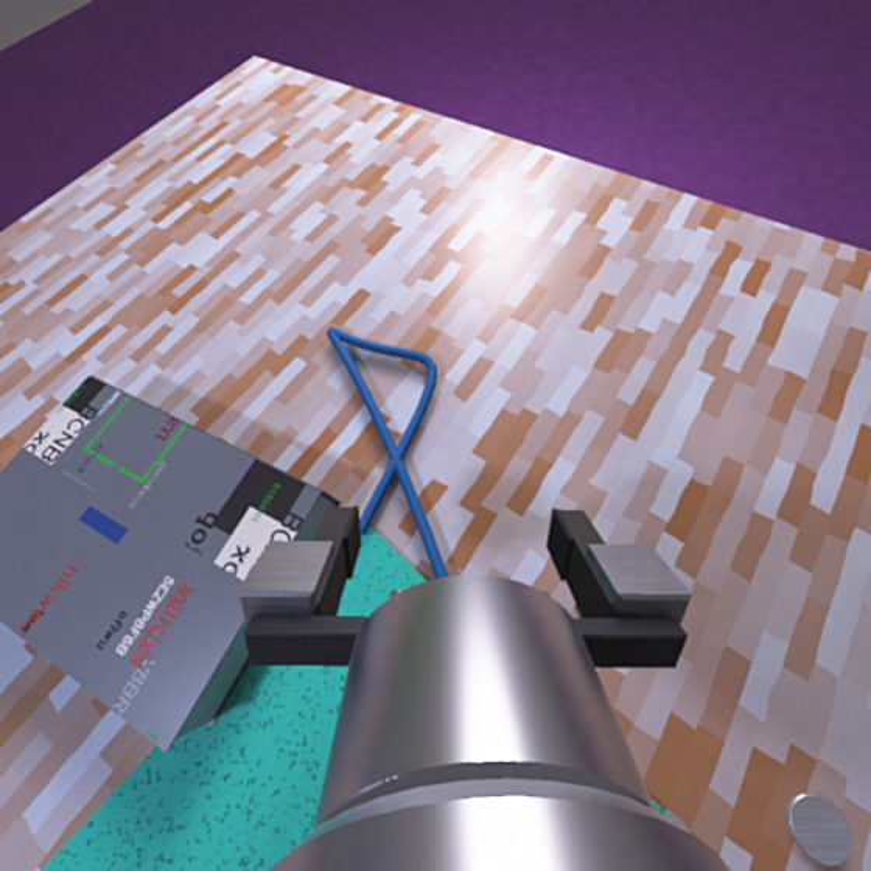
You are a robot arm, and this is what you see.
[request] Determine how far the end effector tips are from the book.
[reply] 16 cm.
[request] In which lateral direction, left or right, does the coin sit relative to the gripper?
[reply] Right.
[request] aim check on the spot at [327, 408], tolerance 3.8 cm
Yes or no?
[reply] No.
